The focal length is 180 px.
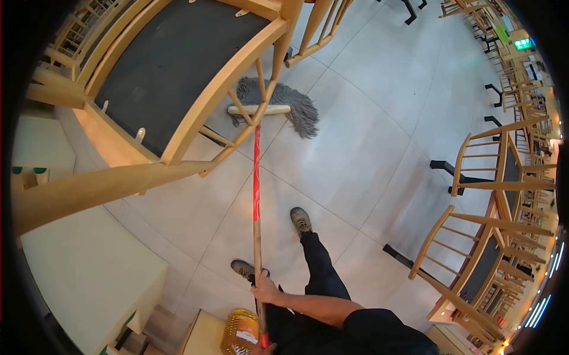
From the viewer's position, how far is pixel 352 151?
1105mm

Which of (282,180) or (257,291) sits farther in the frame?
(282,180)

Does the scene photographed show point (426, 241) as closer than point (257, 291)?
No

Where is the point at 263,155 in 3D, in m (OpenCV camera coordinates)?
(-0.161, -0.171, 1.047)

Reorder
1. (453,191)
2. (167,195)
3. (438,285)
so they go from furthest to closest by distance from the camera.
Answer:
(167,195) > (453,191) > (438,285)

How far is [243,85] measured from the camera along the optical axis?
0.968 metres

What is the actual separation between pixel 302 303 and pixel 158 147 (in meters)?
0.482

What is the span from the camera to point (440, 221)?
749mm

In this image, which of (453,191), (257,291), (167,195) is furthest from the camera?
(167,195)

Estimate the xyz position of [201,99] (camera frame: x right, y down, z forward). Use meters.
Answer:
(-0.134, -0.128, 0.228)

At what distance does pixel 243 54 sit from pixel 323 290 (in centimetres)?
68.1

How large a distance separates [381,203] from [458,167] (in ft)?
1.992

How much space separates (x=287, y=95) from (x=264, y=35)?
832 millimetres

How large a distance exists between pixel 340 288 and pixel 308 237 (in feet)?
1.374

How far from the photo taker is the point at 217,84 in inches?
9.04

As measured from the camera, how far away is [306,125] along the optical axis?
105.2cm

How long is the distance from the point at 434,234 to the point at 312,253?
0.689 meters

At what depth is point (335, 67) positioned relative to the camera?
40.79 inches

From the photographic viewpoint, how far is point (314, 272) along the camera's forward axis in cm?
67.6

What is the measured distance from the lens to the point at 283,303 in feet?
1.364

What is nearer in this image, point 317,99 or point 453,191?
point 453,191

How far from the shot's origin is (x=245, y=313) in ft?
3.728

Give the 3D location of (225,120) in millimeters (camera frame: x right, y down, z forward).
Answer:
(-394, -385, 998)
